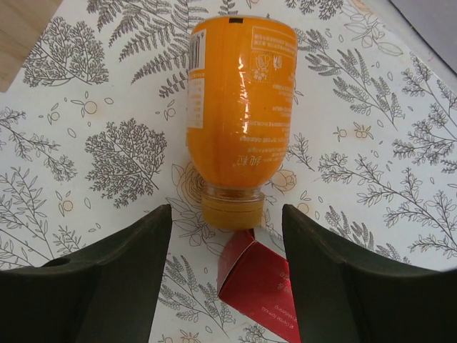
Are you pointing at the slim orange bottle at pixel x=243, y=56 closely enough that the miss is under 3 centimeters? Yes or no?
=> no
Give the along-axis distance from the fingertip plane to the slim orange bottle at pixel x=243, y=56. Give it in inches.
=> 2.1
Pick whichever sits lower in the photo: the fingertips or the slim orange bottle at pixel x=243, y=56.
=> the fingertips
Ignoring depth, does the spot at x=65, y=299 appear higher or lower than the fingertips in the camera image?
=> lower
